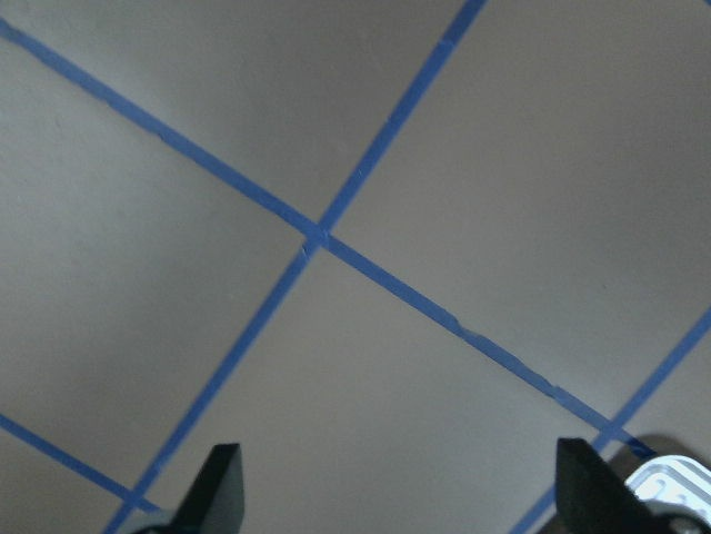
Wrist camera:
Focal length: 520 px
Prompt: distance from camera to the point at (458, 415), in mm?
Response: About 351 millimetres.

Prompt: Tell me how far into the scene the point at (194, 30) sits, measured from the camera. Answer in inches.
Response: About 11.9 inches.

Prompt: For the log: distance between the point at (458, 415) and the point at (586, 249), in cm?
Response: About 13.7 centimetres.

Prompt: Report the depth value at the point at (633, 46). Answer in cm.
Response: About 29.3 centimetres.

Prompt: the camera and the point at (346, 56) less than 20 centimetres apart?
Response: No.

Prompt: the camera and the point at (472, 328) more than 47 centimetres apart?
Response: No.

